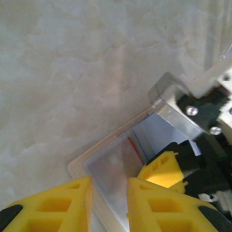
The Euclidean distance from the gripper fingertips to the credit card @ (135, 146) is 4.4 inches.
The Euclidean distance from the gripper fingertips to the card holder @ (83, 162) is 3.7 inches.
